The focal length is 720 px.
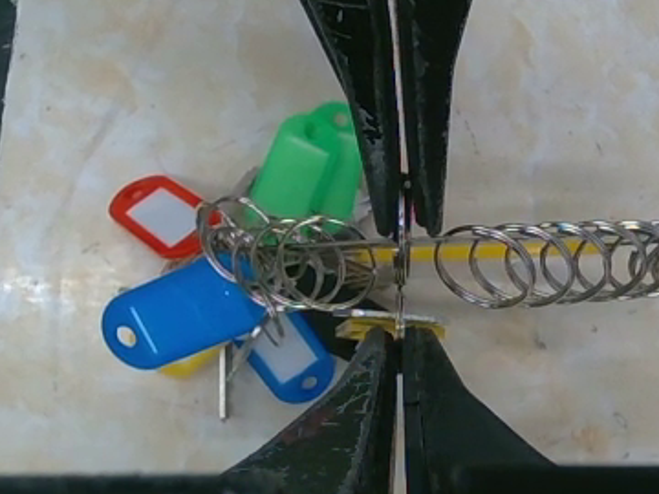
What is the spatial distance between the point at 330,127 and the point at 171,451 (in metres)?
0.119

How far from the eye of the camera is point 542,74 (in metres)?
0.271

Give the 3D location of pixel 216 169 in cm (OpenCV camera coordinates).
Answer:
(-3.7, -2.6, 25.1)

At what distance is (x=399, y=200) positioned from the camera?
0.140 meters

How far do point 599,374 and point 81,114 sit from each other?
0.666ft

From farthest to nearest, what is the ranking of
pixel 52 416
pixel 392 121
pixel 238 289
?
pixel 52 416, pixel 238 289, pixel 392 121

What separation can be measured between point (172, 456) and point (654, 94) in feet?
0.740

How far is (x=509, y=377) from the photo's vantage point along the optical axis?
252 mm

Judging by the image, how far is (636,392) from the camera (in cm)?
25.7

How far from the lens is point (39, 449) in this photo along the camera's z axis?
231 mm

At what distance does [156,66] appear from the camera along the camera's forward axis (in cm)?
25.3

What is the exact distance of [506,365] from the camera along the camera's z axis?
0.829 ft

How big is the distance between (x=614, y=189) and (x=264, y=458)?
0.224m

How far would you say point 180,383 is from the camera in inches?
9.40

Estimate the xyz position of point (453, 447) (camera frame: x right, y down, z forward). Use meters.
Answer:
(0.015, 0.023, 0.083)

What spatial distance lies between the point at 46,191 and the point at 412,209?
0.468ft

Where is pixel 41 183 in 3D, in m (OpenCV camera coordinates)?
(-0.091, -0.020, 0.243)

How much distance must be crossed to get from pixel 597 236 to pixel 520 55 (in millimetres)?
150

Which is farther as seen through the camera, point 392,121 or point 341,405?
point 392,121

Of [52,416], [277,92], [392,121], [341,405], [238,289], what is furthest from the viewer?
[277,92]

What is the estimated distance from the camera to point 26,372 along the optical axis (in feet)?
0.768

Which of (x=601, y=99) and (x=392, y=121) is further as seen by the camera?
(x=601, y=99)

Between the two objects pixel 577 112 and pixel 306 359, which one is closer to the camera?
pixel 306 359
